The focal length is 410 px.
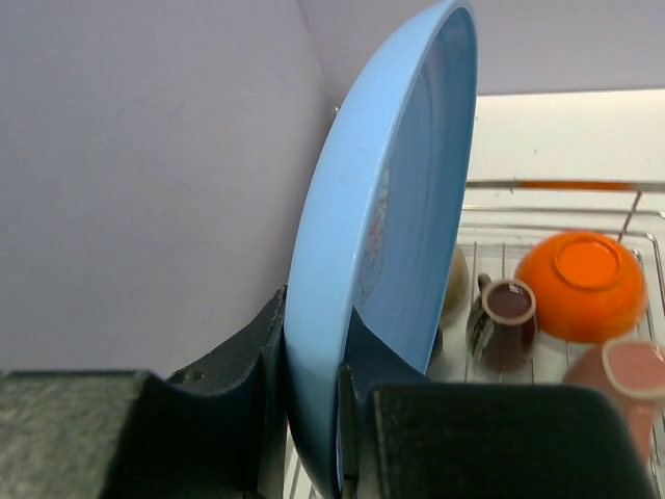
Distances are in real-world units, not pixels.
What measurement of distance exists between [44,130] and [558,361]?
47.3cm

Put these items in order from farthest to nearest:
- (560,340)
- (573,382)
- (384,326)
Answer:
(560,340), (573,382), (384,326)

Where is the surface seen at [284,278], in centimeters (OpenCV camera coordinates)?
(-6.5, 3.6, 56.8)

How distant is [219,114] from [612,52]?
496 millimetres

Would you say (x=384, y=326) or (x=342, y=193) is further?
(x=384, y=326)

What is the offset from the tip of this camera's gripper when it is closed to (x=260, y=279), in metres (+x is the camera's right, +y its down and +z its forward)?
(-0.083, 0.016, 0.362)

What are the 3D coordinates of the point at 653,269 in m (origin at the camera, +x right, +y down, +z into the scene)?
(0.342, 0.019, 0.428)

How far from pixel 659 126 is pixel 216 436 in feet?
2.163

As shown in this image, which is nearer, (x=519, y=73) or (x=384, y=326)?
(x=384, y=326)

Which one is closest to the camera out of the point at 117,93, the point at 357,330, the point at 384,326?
the point at 357,330

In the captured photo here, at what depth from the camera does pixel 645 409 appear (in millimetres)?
274

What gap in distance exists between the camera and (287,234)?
22.35 inches

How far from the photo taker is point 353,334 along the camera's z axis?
0.103 metres

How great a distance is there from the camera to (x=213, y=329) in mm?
432

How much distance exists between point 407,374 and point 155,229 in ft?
1.033

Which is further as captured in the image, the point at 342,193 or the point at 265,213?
the point at 265,213

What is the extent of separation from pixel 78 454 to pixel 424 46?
10.9cm

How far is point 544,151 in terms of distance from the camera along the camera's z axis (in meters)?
0.540

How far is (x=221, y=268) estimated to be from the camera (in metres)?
0.437

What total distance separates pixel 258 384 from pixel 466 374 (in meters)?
0.387

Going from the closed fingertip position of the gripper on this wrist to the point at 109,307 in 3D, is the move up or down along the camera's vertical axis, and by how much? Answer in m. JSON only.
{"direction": "down", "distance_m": 0.024}

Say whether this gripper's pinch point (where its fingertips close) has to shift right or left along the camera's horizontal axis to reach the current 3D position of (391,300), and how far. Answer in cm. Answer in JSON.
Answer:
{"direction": "right", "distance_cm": 3.9}

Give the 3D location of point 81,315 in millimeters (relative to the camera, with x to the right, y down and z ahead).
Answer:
(-178, 45, 287)

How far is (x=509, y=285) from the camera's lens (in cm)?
34.2

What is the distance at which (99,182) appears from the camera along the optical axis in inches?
11.47

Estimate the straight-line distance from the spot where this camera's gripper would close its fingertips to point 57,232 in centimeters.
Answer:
21.2

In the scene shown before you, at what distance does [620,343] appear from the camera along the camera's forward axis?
293mm
